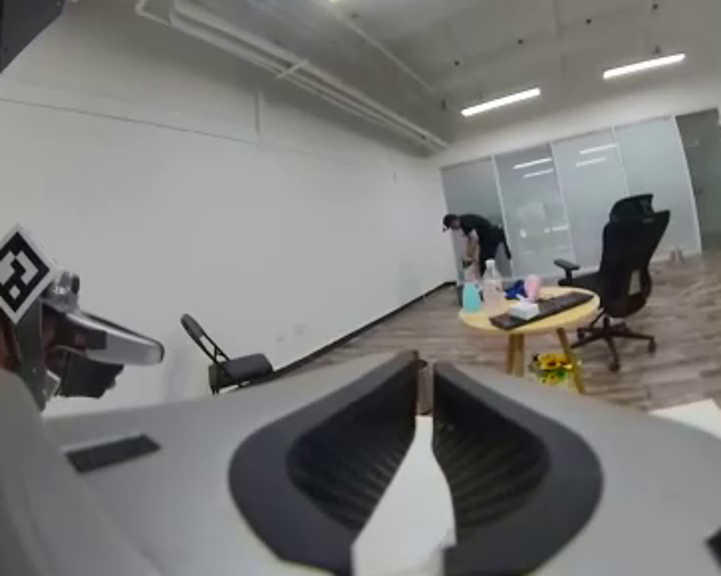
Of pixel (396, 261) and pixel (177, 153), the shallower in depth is pixel (177, 153).
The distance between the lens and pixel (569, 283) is 1.71 m.
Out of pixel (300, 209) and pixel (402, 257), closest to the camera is pixel (300, 209).
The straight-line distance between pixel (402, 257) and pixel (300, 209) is 1.95 m.
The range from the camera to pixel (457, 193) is 5.16 m.
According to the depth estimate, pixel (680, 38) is 1.89 m from the camera.
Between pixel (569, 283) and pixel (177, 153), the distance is 3.02 m.
